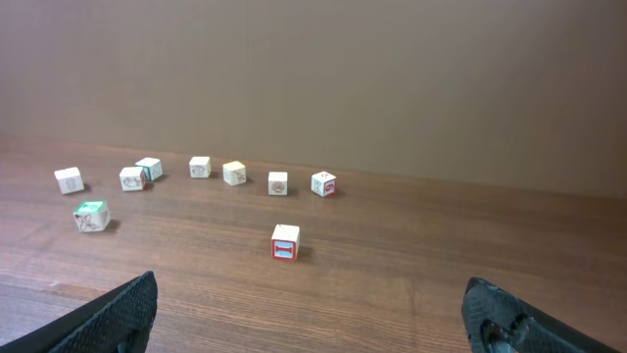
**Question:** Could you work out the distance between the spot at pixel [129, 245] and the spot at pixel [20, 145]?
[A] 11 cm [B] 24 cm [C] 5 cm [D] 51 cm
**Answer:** D

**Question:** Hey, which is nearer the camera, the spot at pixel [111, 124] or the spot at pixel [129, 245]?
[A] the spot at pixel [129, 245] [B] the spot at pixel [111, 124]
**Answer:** A

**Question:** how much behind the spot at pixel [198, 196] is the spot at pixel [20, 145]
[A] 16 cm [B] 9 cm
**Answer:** A

